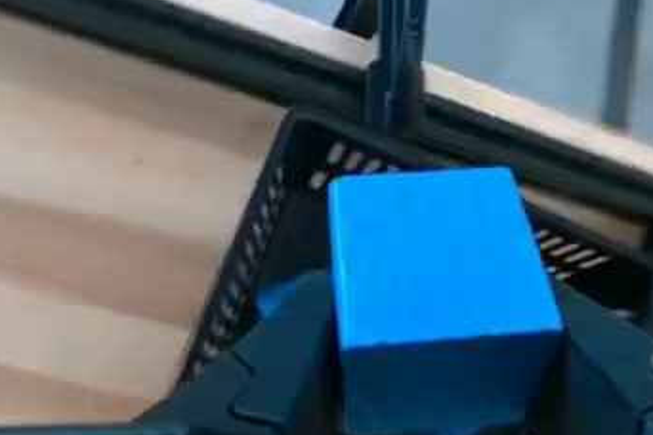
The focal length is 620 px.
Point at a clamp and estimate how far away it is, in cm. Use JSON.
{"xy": [396, 21], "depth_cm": 24.3}
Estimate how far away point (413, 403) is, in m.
0.090
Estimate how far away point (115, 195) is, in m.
0.237
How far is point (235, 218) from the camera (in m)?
0.248
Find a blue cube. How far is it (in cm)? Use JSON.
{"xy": [438, 296], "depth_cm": 8.3}
